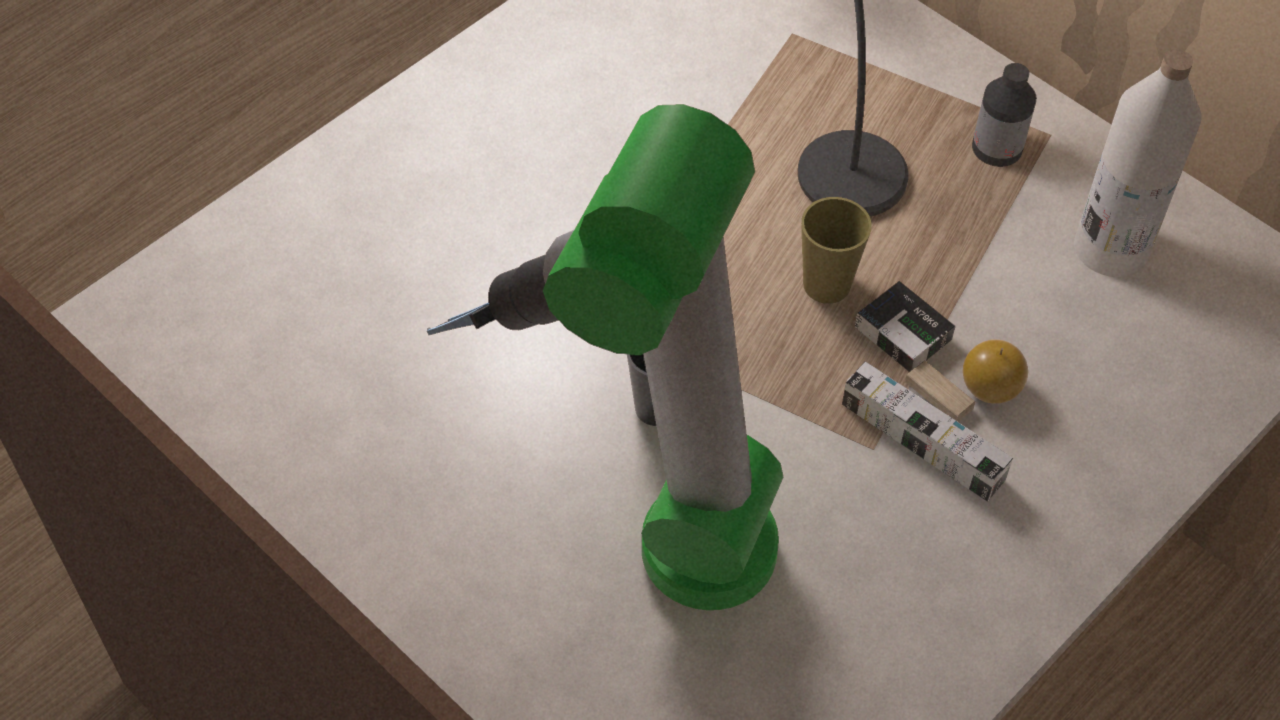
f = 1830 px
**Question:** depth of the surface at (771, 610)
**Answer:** It's 1.87 metres away.

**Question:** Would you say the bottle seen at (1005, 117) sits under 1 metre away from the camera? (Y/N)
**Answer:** N

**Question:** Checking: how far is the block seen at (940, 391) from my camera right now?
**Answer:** It's 2.01 metres away.

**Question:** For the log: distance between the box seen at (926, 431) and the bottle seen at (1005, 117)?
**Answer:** Estimated: 0.43 metres.

